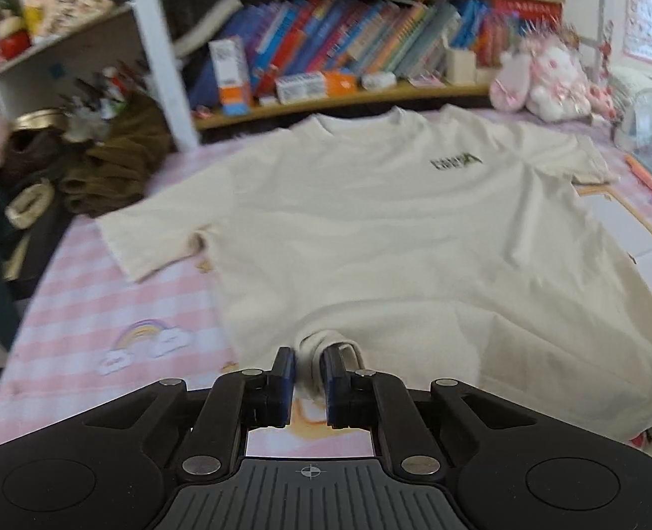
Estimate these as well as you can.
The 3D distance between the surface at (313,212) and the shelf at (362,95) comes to 33.2 cm.
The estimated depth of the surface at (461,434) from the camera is 7.3 cm.
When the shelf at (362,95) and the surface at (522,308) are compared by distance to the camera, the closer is the surface at (522,308).
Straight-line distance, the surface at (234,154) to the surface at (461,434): 59.1 cm.
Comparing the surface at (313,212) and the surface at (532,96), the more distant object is the surface at (532,96).
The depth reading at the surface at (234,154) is 59.1 cm.
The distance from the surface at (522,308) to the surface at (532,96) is 51.1 cm.
